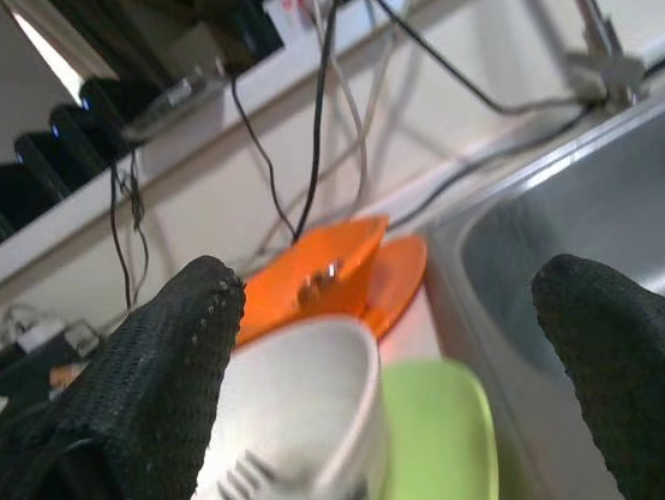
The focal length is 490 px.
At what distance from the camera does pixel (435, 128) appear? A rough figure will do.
About 0.56 m
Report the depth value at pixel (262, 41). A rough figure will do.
About 0.57 m
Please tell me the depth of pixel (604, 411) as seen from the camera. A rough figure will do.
About 0.08 m
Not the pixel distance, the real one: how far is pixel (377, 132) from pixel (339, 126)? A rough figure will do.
About 0.05 m
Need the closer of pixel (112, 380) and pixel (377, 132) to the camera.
Pixel (112, 380)
